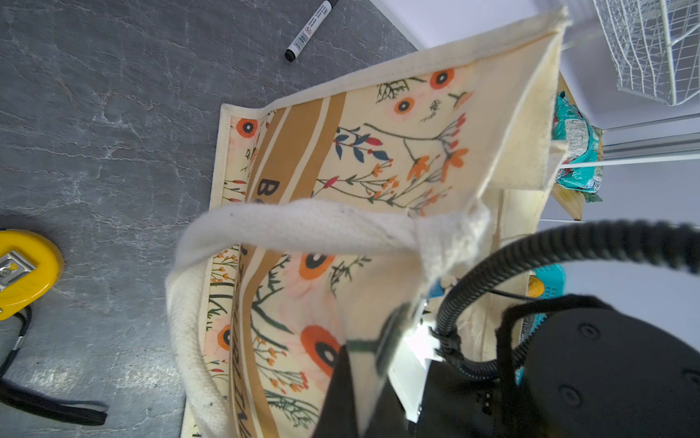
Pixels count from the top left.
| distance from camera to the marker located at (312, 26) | 13.4 inches |
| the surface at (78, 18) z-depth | 8.9 inches |
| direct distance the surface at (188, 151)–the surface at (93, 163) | 3.0 inches |
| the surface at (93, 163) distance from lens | 9.3 inches |
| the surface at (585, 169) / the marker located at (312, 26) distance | 19.9 inches |
